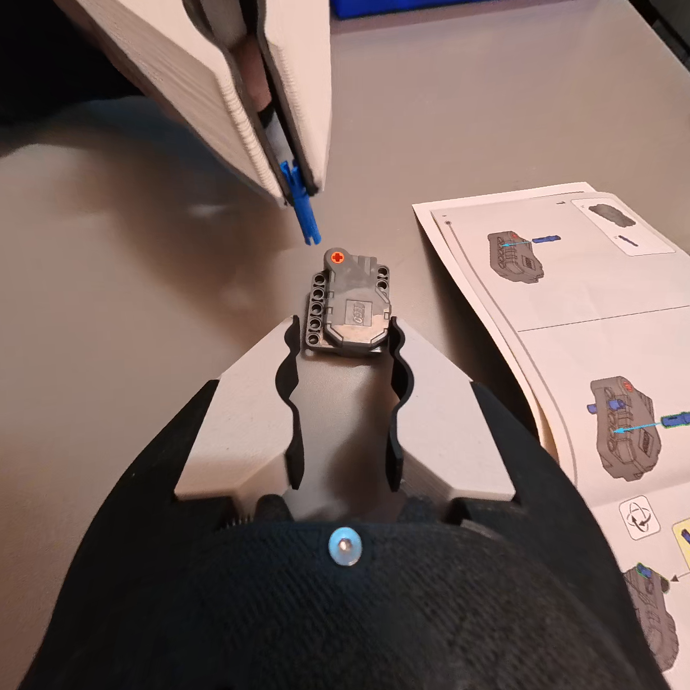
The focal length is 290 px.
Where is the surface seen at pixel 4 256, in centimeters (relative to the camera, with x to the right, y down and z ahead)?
(-18.1, -4.7, 15.4)

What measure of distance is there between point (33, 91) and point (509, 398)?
31.6 centimetres

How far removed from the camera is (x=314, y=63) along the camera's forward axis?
0.065 metres

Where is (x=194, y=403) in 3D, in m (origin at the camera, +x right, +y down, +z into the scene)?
(-0.043, 0.017, 0.083)

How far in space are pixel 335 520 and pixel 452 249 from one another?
0.151 metres

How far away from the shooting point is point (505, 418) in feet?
0.260

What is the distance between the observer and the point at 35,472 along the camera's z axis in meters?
0.127

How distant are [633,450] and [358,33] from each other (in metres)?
0.321

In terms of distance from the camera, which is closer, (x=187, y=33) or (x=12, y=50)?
(x=187, y=33)

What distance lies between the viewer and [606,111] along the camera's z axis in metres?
0.219

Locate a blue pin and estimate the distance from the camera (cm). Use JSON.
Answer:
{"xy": [308, 220], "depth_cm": 8.1}

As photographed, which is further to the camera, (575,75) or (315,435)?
(575,75)

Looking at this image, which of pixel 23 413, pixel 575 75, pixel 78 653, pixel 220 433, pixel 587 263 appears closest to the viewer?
pixel 78 653

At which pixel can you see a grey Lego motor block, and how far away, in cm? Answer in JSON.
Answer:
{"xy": [349, 309], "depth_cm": 13.7}

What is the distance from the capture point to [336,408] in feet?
0.473

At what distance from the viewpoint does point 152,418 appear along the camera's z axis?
5.40 inches

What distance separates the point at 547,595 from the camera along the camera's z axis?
0.044 m

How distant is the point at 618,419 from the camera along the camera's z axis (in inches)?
4.41

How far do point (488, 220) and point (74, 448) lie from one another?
24.6 centimetres

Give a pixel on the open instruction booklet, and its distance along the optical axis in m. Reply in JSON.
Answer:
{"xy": [560, 336], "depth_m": 0.129}
